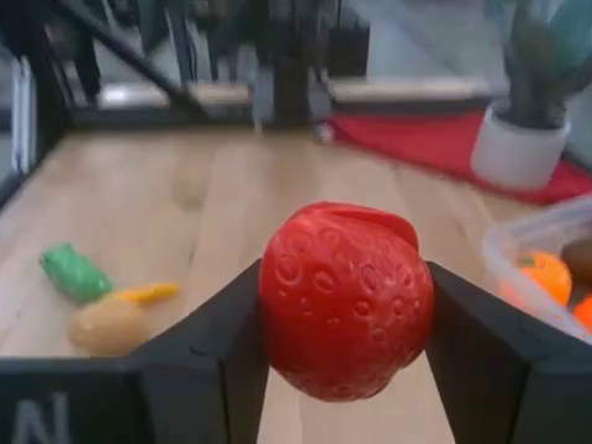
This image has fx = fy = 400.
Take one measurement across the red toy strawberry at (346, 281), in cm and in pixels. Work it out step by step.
Real size ≈ 4.4 cm
Endpoints: (346, 205), (346, 400)
Size in pixels = 400 - 205 = 195 px
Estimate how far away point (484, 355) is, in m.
0.070
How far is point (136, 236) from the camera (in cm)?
42.9
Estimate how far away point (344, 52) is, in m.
2.325
